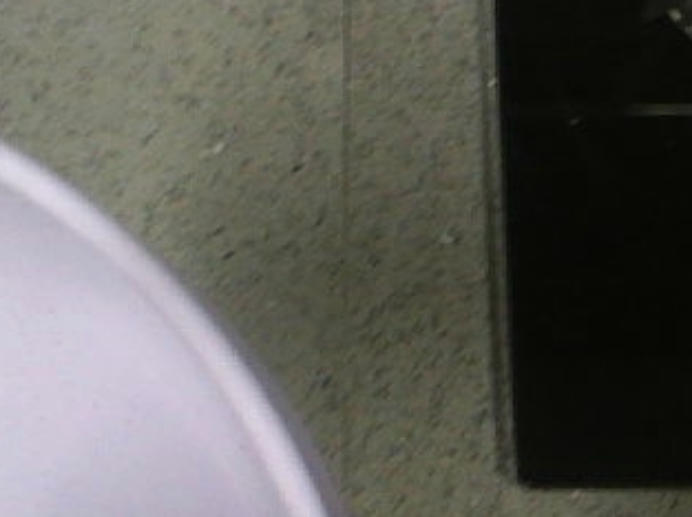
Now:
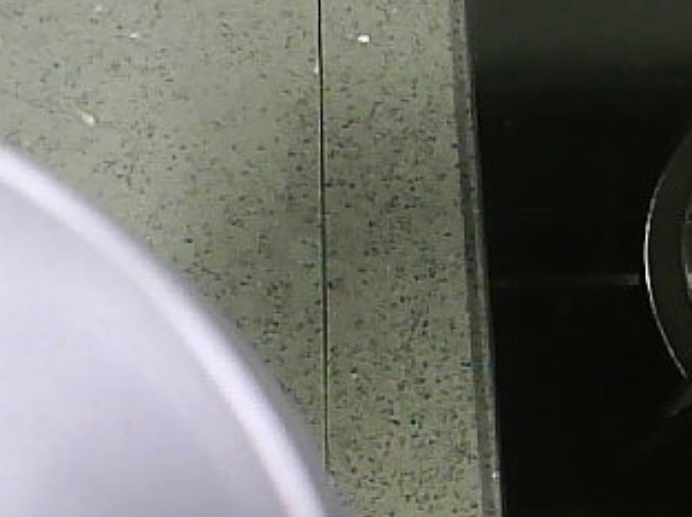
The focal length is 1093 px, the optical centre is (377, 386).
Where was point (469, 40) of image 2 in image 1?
out of view
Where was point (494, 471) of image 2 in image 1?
[490, 79]
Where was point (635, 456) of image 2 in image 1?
[614, 66]
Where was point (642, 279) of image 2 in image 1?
out of view
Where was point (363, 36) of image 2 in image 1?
out of view
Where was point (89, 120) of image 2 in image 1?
out of view
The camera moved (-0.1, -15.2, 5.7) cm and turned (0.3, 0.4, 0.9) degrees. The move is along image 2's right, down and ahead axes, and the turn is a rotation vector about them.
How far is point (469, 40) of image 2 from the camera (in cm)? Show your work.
Same point in image 1: out of view, so can't triangulate
Depth by eye ≈ 45.1 cm
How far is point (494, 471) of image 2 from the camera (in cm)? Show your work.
Same point in image 1: (490, 79)
Lens distortion: small
With the camera's turn undone = (490, 79) rotated by (-0.3, -0.4, -0.9) degrees = (477, 84)
Shift in y = 84 − 471 = -387 px
Pixels from centre = 84 − 386 = -302 px
Depth = (focal length × move down − pixels from centre × move ahead) ÷ shift = (1093 × (-15.2) − (-302) × 5.7) ÷ (-387) = (-16613.6 − (-1721.4)) ÷ (-387) = -14892.2 ÷ (-387) = 38.5 cm
